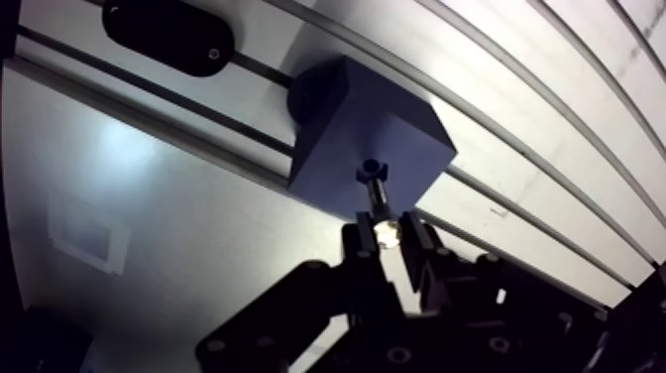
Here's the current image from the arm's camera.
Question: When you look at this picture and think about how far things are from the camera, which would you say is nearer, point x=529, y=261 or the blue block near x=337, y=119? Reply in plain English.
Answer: In the comparison between point x=529, y=261 and the blue block near x=337, y=119, the closer to the camera is the blue block near x=337, y=119.

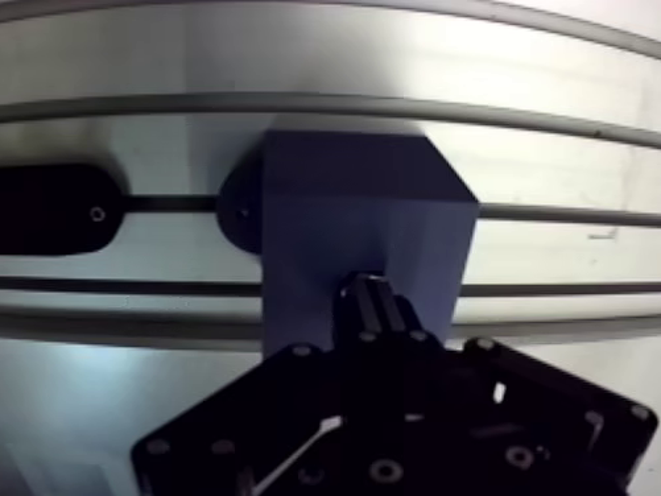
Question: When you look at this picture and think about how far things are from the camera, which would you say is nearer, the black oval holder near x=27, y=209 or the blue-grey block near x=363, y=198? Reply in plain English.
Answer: In the comparison between the black oval holder near x=27, y=209 and the blue-grey block near x=363, y=198, the closer to the camera is the blue-grey block.

